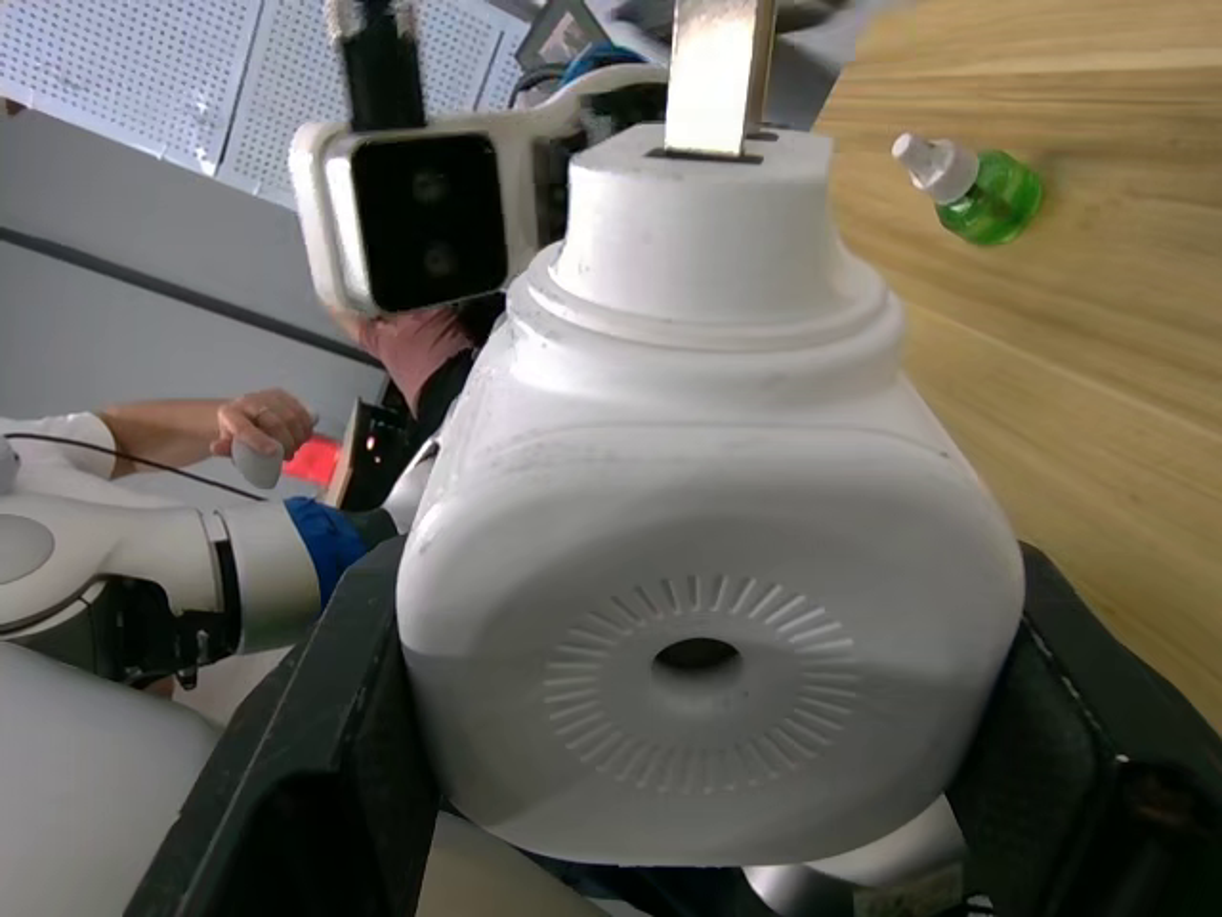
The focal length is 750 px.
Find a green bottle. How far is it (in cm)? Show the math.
Pixel: (986, 195)
Opposite edges: (891, 149), (1031, 219)
Size in the image = √((1031 - 891)² + (219 - 149)²) = 157 px
Physical size ≈ 8.3 cm
Distance from the camera = focal length × physical size / size in the image = 750 × 8.3 / 157 = 39.6 cm
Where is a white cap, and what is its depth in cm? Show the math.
Pixel: (944, 167)
Opposite edges: (899, 135), (968, 187)
Size in the image = √((968 - 899)² + (187 - 135)²) = 86 px
Physical size ≈ 4.4 cm
Distance from the camera = focal length × physical size / size in the image = 750 × 4.4 / 86 = 38.4 cm
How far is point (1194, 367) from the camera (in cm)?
28.9
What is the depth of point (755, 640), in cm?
6.9
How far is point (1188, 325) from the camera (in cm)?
29.6
